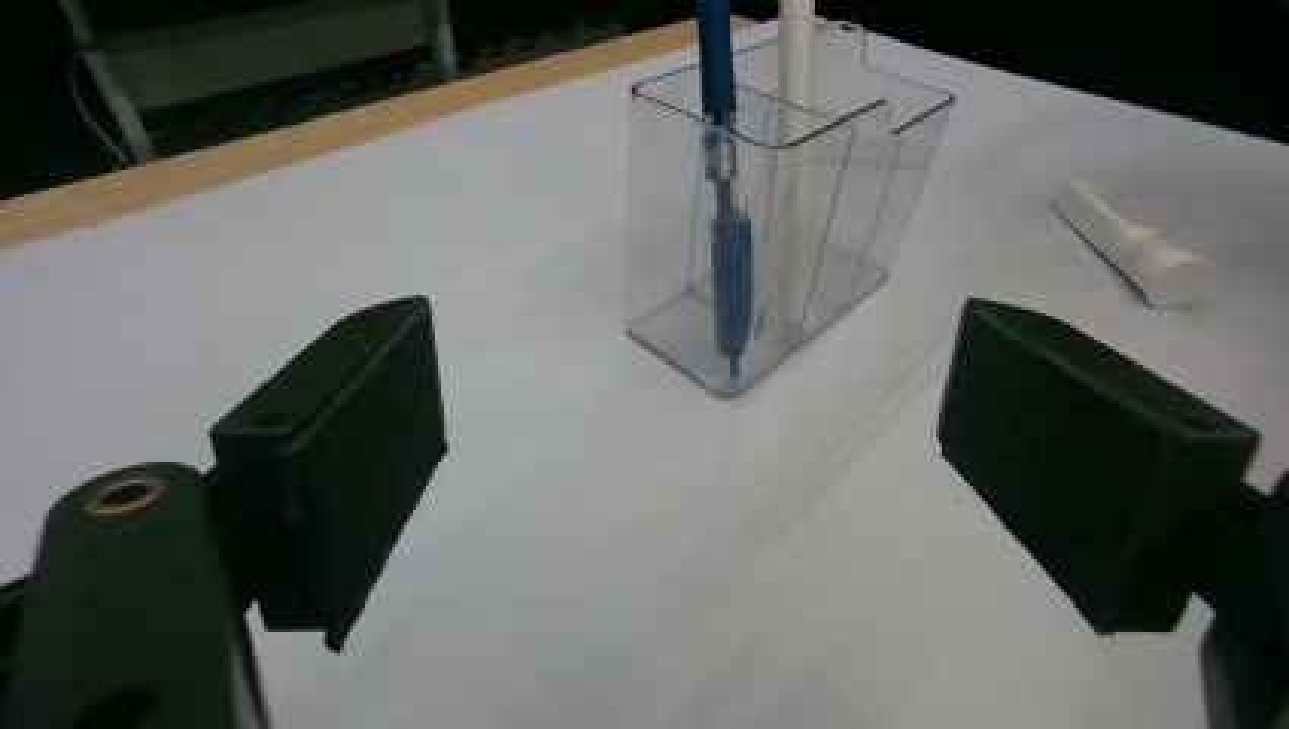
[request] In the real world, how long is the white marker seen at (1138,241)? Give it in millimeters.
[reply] I'd put the white marker seen at (1138,241) at 88 mm.
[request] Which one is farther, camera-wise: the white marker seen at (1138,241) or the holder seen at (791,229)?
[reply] That's the white marker.
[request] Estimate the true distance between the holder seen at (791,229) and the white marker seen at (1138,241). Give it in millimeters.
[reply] roughly 211 mm
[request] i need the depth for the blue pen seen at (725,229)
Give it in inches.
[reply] I'd estimate 8.3 in.
